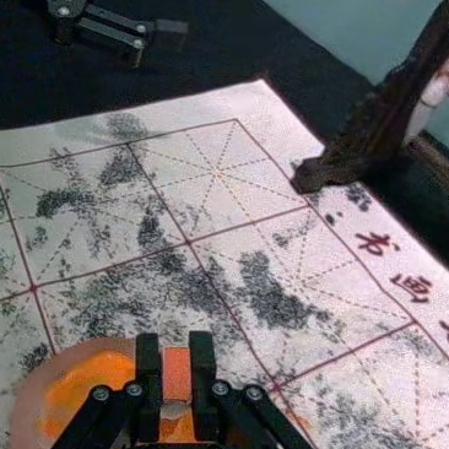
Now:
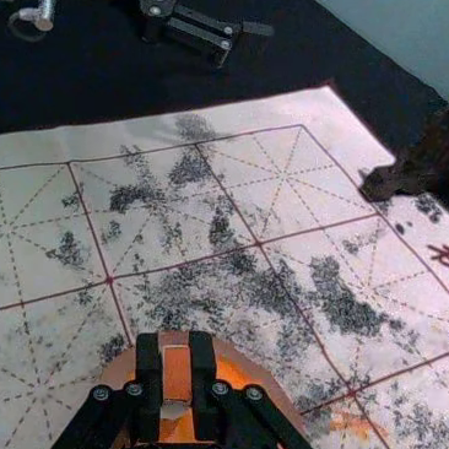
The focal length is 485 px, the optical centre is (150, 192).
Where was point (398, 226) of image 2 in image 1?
[328, 216]
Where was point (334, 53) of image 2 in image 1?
[270, 46]
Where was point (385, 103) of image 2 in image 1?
[319, 94]
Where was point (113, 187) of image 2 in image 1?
[41, 191]
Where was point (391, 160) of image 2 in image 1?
[320, 151]
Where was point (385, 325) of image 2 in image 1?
[313, 317]
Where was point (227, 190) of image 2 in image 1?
[158, 189]
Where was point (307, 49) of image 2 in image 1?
[243, 43]
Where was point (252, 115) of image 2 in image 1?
[185, 112]
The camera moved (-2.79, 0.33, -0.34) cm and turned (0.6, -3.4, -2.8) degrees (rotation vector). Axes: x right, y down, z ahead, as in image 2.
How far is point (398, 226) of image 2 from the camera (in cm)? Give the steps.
Match in image 1: (328, 216)
Lens distortion: small
With the camera's turn undone = (328, 216) rotated by (-0.6, 3.4, 2.8) degrees = (360, 231)
Parallax in x = 360 - 398 = -38 px
Pixels from centre = 360 - 150 = 210 px
Depth = (focal length * move right - pixels from centre * move ahead) / parallax = (485 * (-2.79) - 210 * (-0.34)) / (-38) = (-1353.15 - (-71.4)) / (-38) = -1281.75 / (-38) = 33.7 cm
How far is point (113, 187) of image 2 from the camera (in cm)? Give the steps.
Match in image 1: (41, 191)
Lens distortion: small
With the camera's turn undone = (41, 191) rotated by (-0.6, 3.4, 2.8) degrees = (71, 191)
Parallax in x = 71 - 113 = -42 px
Pixels from centre = 71 - 150 = -79 px
Depth = (focal length * move right - pixels from centre * move ahead) / parallax = (485 * (-2.79) - (-79) * (-0.34)) / (-42) = (-1353.15 - 26.86) / (-42) = -1380.01 / (-42) = 32.9 cm
